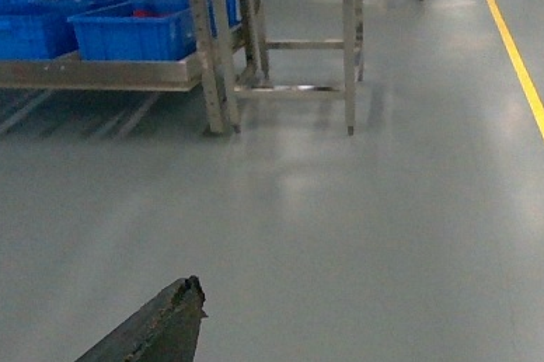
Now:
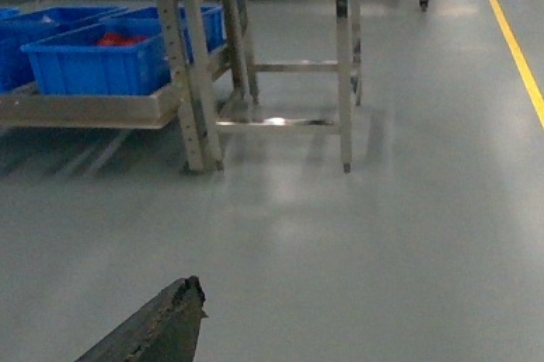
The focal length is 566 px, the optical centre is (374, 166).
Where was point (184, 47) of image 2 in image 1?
[208, 20]
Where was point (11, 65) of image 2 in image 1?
[56, 35]
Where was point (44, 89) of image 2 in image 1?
[86, 55]
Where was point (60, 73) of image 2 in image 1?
[101, 42]
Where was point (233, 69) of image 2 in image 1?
[246, 47]
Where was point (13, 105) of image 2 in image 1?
[59, 70]
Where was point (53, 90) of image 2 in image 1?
[94, 57]
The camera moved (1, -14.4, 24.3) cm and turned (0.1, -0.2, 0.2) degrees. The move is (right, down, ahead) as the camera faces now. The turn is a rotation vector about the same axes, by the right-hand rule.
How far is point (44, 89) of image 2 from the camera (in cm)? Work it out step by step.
Match in image 1: (86, 55)
Lens distortion: small
With the camera's turn undone = (86, 55) rotated by (-0.1, 0.2, -0.2) degrees = (88, 57)
Disparity in x = 88 − 44 = 44 px
Pixels from centre = 88 − 374 = -286 px
Depth = (focal length × move right − pixels from centre × move ahead) ÷ disparity = (566 × 1 − (-286) × 24.3) ÷ 44 = (566 − (-6949.8)) ÷ 44 = 7515.8 ÷ 44 = 170.8 cm
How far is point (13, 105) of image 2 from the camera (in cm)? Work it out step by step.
Match in image 1: (59, 70)
Lens distortion: small
With the camera's turn undone = (59, 70) rotated by (-0.1, 0.2, -0.2) degrees = (61, 72)
Disparity in x = 61 − 13 = 48 px
Pixels from centre = 61 − 374 = -313 px
Depth = (focal length × move right − pixels from centre × move ahead) ÷ disparity = (566 × 1 − (-313) × 24.3) ÷ 48 = (566 − (-7605.9)) ÷ 48 = 8171.9 ÷ 48 = 170.2 cm
